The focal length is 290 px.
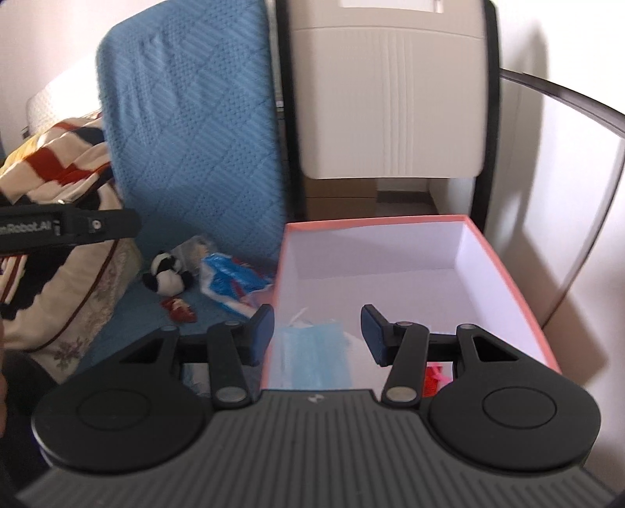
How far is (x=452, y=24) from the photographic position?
29.8 centimetres

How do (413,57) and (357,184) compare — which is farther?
(357,184)

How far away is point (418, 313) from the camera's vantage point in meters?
0.424

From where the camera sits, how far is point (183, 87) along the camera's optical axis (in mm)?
376

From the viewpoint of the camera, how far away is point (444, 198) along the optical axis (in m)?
1.140

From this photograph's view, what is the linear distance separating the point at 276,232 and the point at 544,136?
516 millimetres

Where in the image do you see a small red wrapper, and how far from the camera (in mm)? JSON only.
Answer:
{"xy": [180, 311], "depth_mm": 436}

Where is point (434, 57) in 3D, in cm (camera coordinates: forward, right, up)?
(32.9, 16.8, 26.5)

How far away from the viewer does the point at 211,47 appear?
1.112 ft

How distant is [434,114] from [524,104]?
0.884ft

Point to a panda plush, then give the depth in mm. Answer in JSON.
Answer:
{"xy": [166, 274], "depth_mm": 478}

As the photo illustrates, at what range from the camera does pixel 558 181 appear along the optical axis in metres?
0.341

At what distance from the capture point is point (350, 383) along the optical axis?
0.316 metres

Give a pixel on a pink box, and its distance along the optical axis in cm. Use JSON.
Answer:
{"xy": [501, 272], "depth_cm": 32.6}

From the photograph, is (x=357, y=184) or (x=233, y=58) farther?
(x=357, y=184)

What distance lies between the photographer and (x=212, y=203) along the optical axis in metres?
0.481

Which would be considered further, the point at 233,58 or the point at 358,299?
the point at 358,299

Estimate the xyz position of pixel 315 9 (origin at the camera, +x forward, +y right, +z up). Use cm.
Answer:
(30.7, -0.2, 32.4)

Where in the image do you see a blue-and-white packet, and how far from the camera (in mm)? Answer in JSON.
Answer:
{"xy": [229, 281], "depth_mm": 461}

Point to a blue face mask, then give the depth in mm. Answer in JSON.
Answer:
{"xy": [313, 352], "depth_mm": 357}

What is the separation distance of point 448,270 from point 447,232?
83 millimetres

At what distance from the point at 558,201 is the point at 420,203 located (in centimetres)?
99.9

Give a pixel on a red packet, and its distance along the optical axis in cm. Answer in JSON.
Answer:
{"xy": [434, 375], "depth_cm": 30.4}
